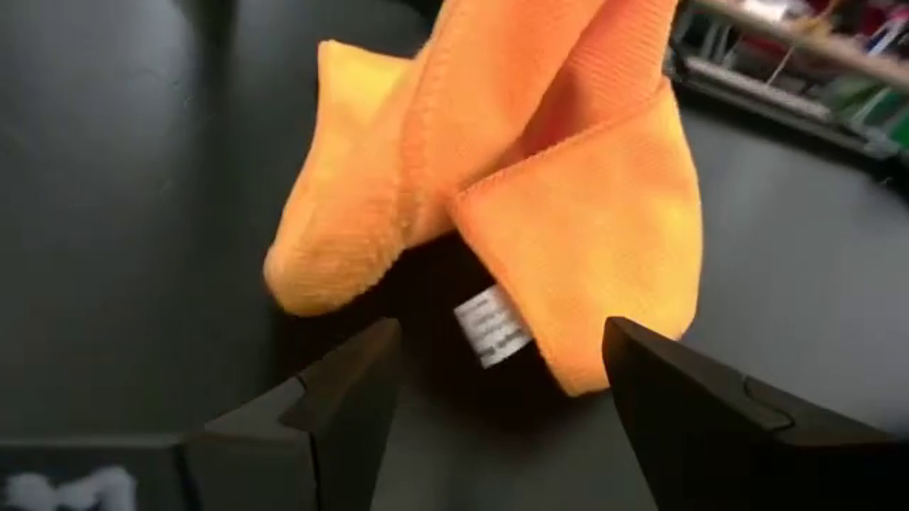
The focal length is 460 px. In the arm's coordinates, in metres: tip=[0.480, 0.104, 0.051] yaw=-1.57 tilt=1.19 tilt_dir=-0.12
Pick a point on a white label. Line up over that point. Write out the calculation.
White label: at (486, 327)
Spot straight below the gripper: (441, 439)
Gap right in the picture ≈ 0.003 m
Gap up in the picture ≈ 0.016 m
Picture right, in the arm's axes = (cos(yaw), sin(yaw)) = (cos(-1.57), sin(-1.57)) = (0.001, -1.000)
Picture up, in the arm's axes = (-sin(yaw), cos(yaw)) = (1.000, 0.001)
Move = gap right × picture right + gap up × picture up = 0.003 × (0.001, -1.000) + 0.016 × (1.000, 0.001) = (0.016, -0.003) m
Goal = tip + move = (0.480, 0.104) + (0.016, -0.003) = (0.496, 0.101) m
Distance to move = √(0.016² + (-0.003)²) = 0.016 m
Lined up to begin with (within 0.02 m)? 0.016 < 0.02, so yes
